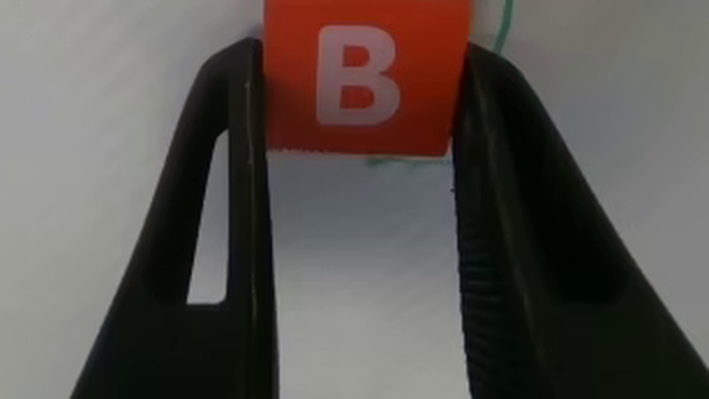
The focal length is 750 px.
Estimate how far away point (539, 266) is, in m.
0.09
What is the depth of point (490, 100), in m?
0.11
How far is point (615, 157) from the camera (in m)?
0.14
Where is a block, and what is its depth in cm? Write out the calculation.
Pixel: (366, 26)
Edge pixels: (263, 49), (461, 55)
Span in pixels = √((461 - 263)² + (55 - 49)²) = 198 px
Physical span ≈ 3.0 cm
Depth = focal length · physical span / span in pixels = 750 · 3.0 / 198 = 11.4 cm
